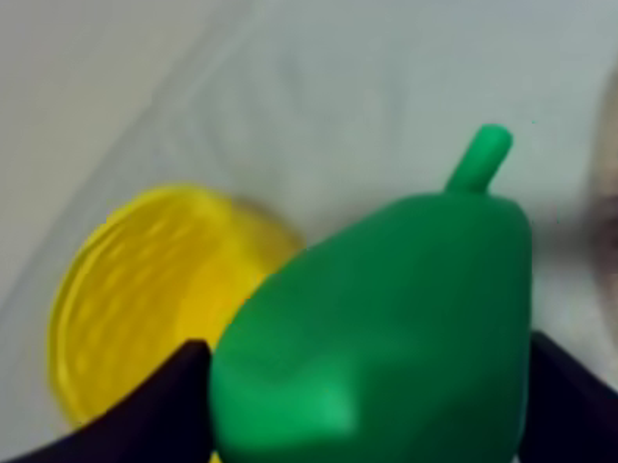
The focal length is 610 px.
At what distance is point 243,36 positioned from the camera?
0.440 meters

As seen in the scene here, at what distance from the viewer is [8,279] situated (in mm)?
576

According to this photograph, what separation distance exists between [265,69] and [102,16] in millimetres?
125

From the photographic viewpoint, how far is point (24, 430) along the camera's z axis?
1.888ft

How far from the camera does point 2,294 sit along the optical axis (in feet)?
1.927

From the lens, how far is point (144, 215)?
1.105 feet

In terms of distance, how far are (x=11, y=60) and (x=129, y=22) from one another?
0.088 meters

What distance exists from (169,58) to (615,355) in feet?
1.245

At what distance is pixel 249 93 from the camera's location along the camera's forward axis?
435 mm

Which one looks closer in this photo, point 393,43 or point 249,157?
point 393,43

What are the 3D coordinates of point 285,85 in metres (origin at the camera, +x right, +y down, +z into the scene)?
(-0.017, -0.103, 0.418)

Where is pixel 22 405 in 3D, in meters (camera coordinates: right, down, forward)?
(-0.307, 0.185, 0.574)

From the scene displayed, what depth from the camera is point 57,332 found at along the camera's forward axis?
1.251 feet

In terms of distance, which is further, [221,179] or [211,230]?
[221,179]

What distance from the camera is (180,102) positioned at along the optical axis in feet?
1.547

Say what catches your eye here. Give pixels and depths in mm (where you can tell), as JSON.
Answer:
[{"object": "green pear", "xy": [379, 346]}, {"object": "basket", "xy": [144, 301], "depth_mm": 429}]

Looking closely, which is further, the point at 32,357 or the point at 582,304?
the point at 32,357

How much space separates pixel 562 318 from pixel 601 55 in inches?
6.07
